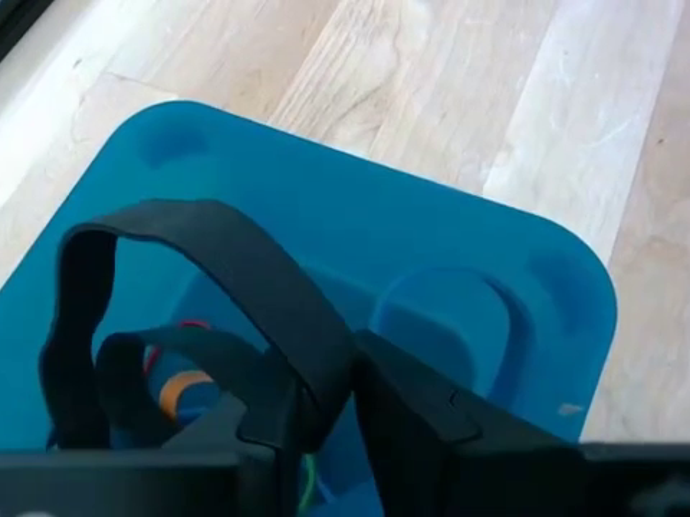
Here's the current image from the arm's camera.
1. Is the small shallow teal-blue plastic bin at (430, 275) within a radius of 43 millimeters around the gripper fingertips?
no
